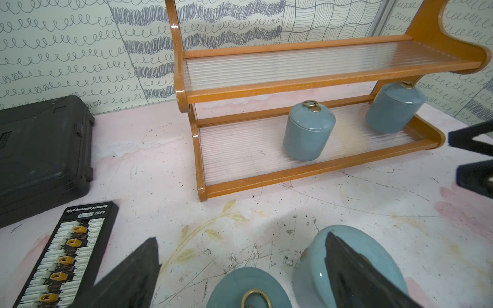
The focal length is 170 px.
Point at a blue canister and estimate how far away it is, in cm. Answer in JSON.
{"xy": [310, 124], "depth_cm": 27.3}
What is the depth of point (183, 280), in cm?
21.8
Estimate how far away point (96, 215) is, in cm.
25.0
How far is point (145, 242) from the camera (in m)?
0.088
